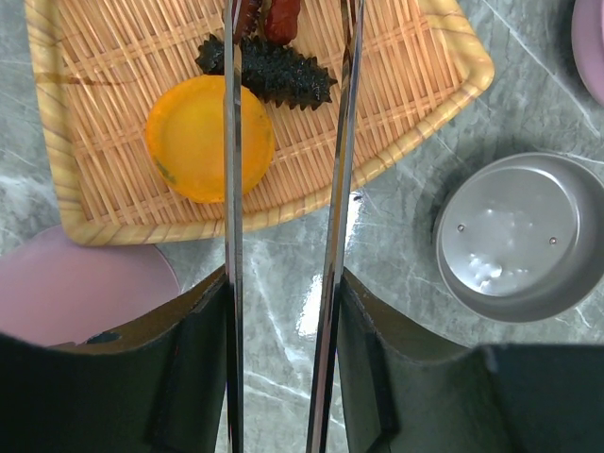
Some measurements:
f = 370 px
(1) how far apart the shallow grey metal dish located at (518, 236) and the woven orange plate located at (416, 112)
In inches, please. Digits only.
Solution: 4.8
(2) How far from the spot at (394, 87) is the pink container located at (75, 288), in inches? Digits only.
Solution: 7.4
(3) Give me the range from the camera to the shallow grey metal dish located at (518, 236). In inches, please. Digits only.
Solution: 10.0
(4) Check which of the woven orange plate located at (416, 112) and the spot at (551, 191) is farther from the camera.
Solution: spot at (551, 191)
